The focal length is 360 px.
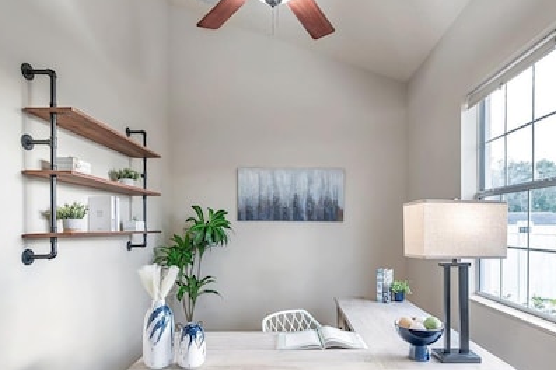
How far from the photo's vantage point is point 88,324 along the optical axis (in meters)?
2.36

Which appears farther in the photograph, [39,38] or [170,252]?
[170,252]

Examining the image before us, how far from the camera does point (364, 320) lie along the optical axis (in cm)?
224

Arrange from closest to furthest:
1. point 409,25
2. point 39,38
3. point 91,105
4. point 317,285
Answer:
1. point 39,38
2. point 91,105
3. point 409,25
4. point 317,285

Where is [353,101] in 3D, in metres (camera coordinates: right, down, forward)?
(0.83, -0.88, 4.04)

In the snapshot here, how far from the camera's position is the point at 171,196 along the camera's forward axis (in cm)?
397

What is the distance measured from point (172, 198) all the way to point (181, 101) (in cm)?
104

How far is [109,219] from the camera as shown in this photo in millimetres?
2389

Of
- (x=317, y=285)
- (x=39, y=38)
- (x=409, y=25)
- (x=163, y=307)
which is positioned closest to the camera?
(x=163, y=307)

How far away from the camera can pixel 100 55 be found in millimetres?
2703

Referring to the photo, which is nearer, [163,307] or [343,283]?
[163,307]

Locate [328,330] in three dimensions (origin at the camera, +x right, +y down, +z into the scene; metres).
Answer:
(0.26, 0.73, 1.75)

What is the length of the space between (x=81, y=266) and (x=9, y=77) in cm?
111

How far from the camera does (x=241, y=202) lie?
395 cm

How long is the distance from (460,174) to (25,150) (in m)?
2.73

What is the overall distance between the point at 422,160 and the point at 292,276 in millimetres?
1782

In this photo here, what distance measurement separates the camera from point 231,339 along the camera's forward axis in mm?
1716

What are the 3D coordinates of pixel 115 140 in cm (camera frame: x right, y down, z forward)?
(-110, -28, 260)

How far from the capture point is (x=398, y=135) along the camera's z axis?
400cm

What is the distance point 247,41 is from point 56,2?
2146mm

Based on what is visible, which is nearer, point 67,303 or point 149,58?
point 67,303

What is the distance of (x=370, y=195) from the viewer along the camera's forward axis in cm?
394

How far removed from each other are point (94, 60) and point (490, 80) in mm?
2617
